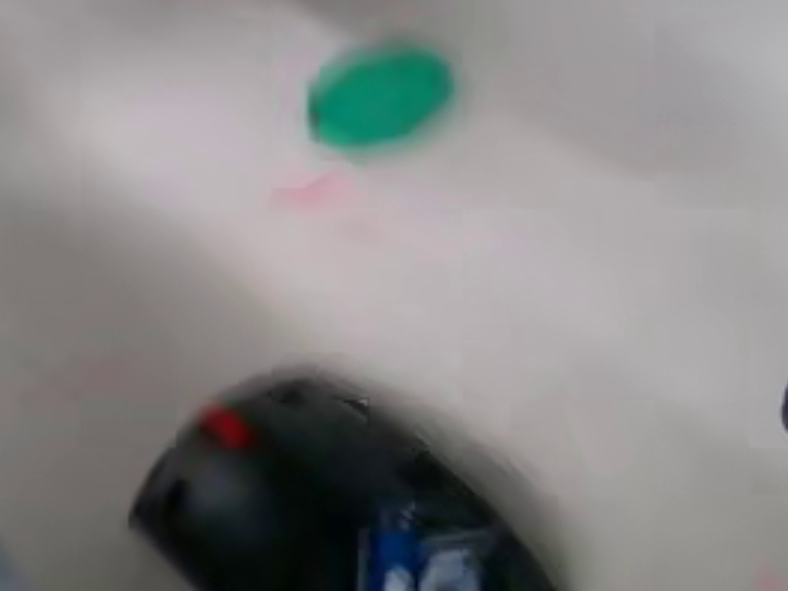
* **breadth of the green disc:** 4.4 centimetres
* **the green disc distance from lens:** 34.2 centimetres
